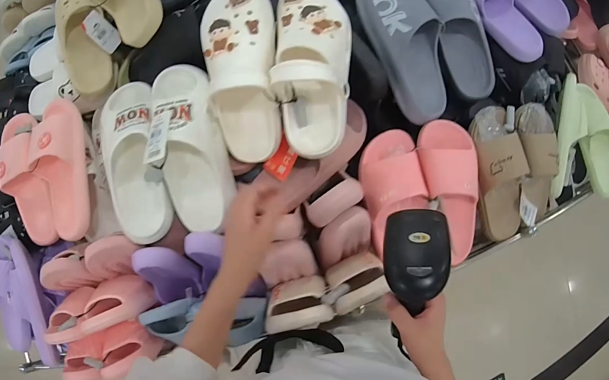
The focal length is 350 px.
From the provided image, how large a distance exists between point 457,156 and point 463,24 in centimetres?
25.3

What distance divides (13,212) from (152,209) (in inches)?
13.42

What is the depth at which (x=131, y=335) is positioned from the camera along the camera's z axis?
477mm

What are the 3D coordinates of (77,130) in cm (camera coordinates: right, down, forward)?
(-37.1, -9.5, 47.6)

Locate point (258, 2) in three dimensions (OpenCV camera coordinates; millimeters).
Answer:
(-60, -262, 432)

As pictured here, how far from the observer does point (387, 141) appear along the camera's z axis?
0.57m

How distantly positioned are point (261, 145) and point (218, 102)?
3.53 inches

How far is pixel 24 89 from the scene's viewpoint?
22.47 inches

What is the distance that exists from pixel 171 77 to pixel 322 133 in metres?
0.26

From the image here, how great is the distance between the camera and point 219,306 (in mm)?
357

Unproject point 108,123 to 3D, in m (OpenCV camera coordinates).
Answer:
(-0.316, -0.107, 0.489)

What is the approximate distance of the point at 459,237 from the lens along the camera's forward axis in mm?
526

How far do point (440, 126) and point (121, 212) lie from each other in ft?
1.74

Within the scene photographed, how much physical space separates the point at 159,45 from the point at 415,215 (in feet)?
1.75

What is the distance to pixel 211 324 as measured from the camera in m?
0.36

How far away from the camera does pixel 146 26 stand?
1.486 feet

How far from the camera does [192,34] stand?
51.0 centimetres

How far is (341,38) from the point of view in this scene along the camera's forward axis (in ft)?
1.48
